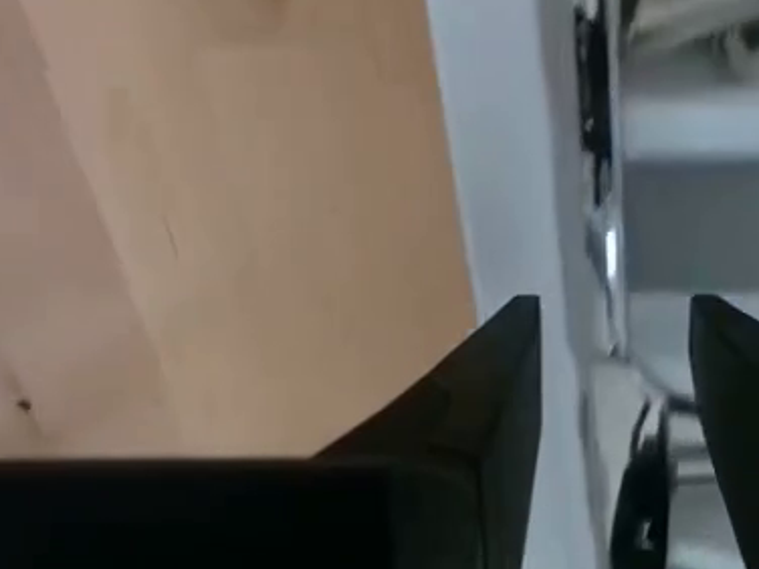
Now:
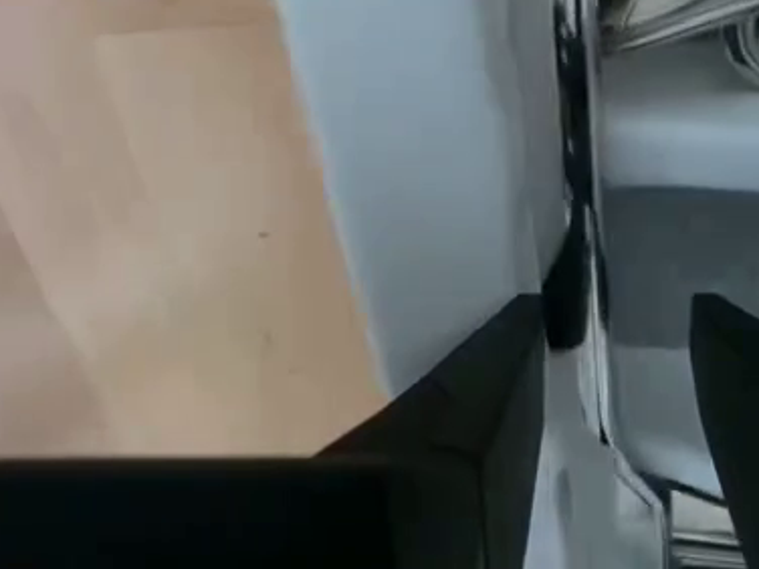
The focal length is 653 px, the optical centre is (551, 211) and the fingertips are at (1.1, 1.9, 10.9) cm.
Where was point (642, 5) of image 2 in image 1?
[653, 17]
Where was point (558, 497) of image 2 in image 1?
[578, 419]
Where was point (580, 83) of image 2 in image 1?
[602, 72]
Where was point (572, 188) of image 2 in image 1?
[592, 155]
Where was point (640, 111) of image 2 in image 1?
[657, 93]
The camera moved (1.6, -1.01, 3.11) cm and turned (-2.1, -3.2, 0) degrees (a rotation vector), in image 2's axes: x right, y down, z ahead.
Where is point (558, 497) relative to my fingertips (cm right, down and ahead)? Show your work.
Match in image 1: (578, 419)
Lens distortion: small
With the camera's turn undone = (578, 419) rotated by (2.1, 3.2, 0) degrees = (614, 394)
Parallax in y = 394 - 497 = -103 px
Pixels from centre = 394 - 211 = 183 px
Depth = (focal length * move down - pixels from centre * move ahead) / parallax = (653 * (-1.01) - 183 * 3.11) / (-103) = (-659.53 - 569.13) / (-103) = -1228.66 / (-103) = 11.9 cm
Right of the camera = (x - centre x) * depth / focal length = (558 - 551) * 11.9 / 653 = 0.1 cm
Down from the camera = (y - centre y) * depth / focal length = (497 - 211) * 11.9 / 653 = 5.2 cm
From the fingertips = (right, down, depth) - fingertips = (0.1, 5.2, 11.9) - (1.1, 1.9, 10.9) = (-1.0, 3.3, 1.0) cm
Between the fingers? no
